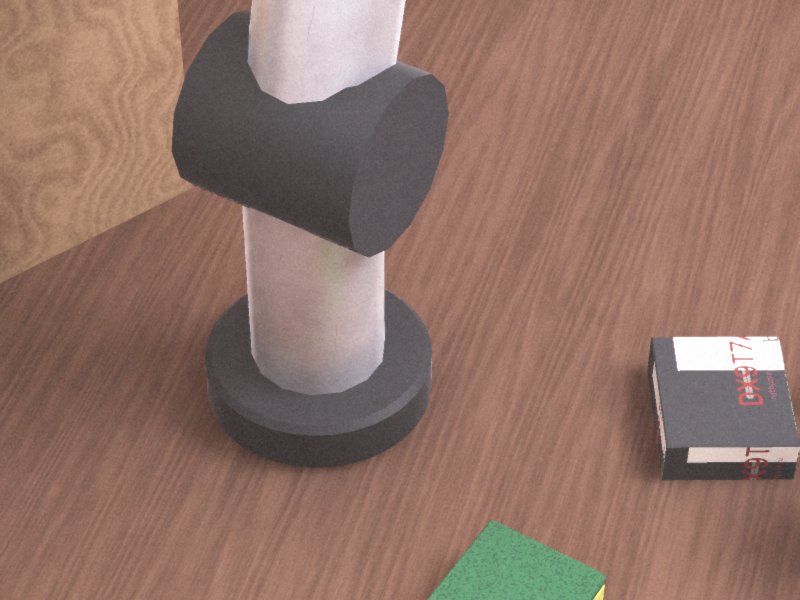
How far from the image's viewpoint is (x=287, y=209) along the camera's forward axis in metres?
1.08

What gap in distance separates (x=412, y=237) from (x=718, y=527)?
11.57 inches

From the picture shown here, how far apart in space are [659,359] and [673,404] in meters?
0.04

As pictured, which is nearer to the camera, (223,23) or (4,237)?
(223,23)

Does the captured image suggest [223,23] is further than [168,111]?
No

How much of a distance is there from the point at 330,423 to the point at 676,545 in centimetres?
20.4

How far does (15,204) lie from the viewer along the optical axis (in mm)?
1284

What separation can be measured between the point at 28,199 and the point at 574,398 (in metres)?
0.35

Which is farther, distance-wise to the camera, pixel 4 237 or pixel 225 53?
pixel 4 237

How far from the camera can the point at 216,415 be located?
1221 mm

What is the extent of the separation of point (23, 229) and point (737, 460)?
18.04 inches

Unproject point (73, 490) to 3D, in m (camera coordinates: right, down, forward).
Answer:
(-0.185, 0.108, 1.190)

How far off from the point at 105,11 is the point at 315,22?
0.802 feet

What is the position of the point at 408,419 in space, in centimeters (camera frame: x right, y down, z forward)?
(0.5, 6.9, 120.8)

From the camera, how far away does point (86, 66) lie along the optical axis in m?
1.26

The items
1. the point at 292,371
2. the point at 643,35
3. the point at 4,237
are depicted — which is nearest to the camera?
the point at 292,371

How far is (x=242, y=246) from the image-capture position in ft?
4.39

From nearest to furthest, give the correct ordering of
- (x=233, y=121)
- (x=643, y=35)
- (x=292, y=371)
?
(x=233, y=121), (x=292, y=371), (x=643, y=35)

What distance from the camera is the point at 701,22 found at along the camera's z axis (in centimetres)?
151.3

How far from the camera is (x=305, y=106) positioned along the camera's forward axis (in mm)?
1062

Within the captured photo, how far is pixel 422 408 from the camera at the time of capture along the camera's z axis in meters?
1.22

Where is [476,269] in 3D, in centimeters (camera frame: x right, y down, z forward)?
(4.8, -1.9, 132.4)

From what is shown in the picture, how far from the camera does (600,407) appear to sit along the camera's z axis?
48.76 inches
